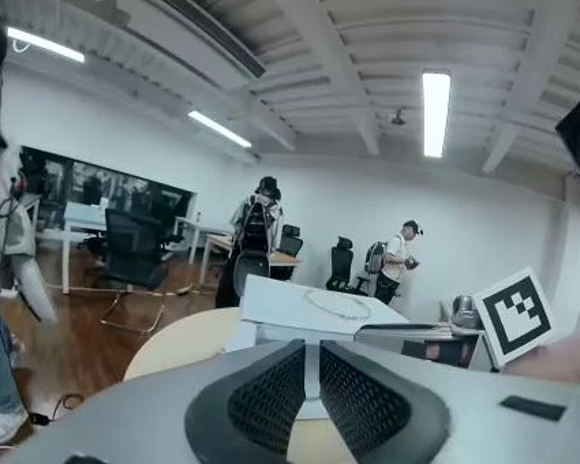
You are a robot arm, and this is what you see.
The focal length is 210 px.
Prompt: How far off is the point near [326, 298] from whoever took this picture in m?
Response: 0.53 m

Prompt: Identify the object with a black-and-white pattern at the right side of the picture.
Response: It is a white square card or board printed with a black fiducial marker.

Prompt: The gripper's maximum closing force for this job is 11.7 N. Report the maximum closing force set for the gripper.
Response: 11.7 N

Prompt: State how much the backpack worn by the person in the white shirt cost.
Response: Can't tell from the photo.

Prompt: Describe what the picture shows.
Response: A gripper reaches over a table in a white-walled office with a wooden floor, desks, black chairs and people wearing caps or headgear in the background.

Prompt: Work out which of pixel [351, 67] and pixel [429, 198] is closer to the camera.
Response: pixel [351, 67]

